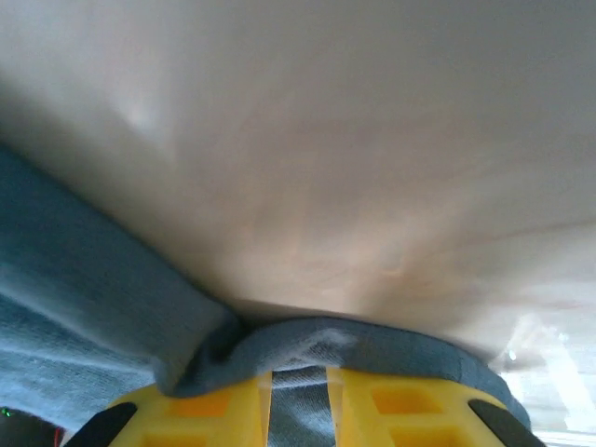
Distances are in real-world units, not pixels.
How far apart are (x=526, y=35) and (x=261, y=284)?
0.05 m

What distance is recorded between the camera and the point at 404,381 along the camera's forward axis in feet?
0.23

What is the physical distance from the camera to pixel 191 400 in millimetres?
65

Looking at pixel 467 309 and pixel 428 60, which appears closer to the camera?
pixel 428 60

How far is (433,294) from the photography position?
0.216 feet

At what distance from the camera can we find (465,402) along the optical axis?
0.06m

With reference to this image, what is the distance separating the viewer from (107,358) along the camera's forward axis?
0.08m

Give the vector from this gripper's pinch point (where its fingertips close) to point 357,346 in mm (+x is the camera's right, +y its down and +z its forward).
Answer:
(11, -10, -18)

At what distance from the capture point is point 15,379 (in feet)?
0.34

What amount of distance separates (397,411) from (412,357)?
1.1 cm

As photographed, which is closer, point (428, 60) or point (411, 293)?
point (428, 60)

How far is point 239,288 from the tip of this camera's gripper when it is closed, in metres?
0.03

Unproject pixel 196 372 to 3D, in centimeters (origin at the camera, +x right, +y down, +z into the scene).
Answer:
(-1.9, 2.9, 7.1)

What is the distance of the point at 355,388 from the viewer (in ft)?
0.22

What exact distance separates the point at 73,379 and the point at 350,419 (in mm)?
81

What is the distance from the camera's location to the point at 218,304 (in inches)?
2.90

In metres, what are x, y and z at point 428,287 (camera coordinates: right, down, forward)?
(0.024, 0.011, 0.064)

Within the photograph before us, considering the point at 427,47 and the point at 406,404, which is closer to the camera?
the point at 427,47

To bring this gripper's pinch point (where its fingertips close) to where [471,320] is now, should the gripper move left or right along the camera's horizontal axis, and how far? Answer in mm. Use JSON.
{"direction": "right", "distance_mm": 34}

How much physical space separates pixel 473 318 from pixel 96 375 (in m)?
0.10

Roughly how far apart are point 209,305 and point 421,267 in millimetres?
40

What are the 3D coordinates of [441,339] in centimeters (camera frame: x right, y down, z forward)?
(3.2, 2.4, 7.8)

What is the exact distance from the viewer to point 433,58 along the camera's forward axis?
0.03 meters
